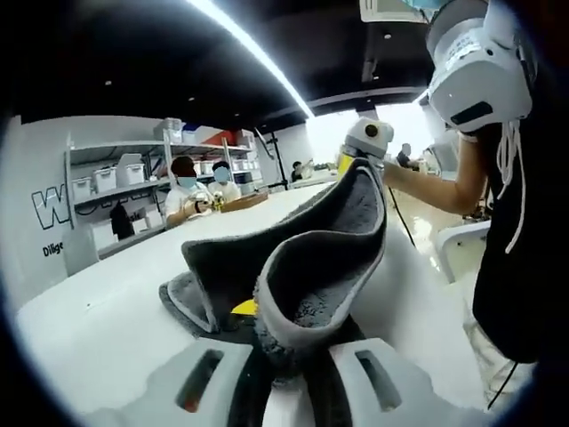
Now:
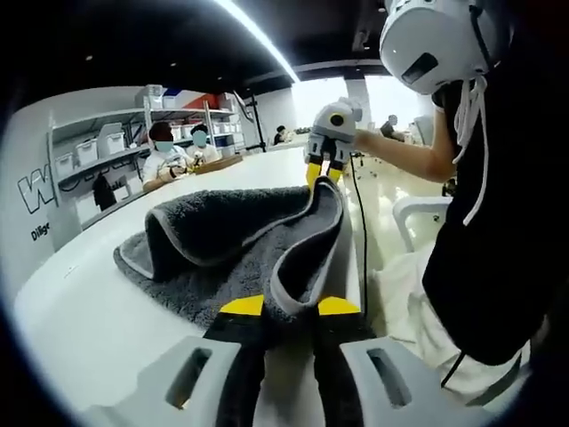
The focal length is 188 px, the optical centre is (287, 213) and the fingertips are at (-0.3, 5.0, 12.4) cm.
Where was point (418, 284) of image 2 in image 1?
[468, 313]
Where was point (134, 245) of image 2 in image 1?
[184, 285]
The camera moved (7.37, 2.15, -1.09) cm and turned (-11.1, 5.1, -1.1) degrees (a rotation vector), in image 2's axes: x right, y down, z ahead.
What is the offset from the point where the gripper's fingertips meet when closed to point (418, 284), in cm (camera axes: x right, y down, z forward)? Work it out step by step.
In image 1: (468, 313)
Lens distortion: too large to triangulate
Depth by eye ≈ 22.5 cm
Right of the camera ≈ 20.3 cm
Down from the camera ≈ 10.9 cm
From the fingertips = (right, down, depth) - fingertips = (20.3, 10.9, 22.5) - (-0.3, 5.0, 12.4) = (20.6, 5.9, 10.1) cm
Between the fingers? no
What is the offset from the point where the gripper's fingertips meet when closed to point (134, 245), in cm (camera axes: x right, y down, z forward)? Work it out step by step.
In image 1: (184, 285)
Lens distortion: too large to triangulate
Depth by eye ≈ 22.4 cm
Right of the camera ≈ -24.5 cm
Down from the camera ≈ 5.0 cm
From the fingertips = (right, down, depth) - fingertips = (-24.5, 5.0, 22.4) - (-0.3, 5.0, 12.4) = (-24.2, 0.0, 10.0) cm
Between the fingers? no
